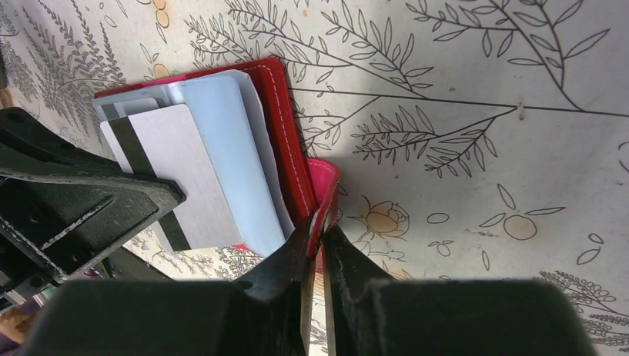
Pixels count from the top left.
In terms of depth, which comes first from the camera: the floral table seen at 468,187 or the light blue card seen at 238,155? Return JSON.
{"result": "floral table"}
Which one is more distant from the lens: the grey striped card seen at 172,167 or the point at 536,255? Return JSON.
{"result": "grey striped card seen at 172,167"}
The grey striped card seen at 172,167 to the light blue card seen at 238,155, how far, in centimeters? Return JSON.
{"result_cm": 5.5}
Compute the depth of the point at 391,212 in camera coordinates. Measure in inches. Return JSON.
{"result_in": 5.1}
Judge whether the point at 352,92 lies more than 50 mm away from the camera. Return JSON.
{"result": true}
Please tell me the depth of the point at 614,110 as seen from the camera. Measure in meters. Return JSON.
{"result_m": 0.077}
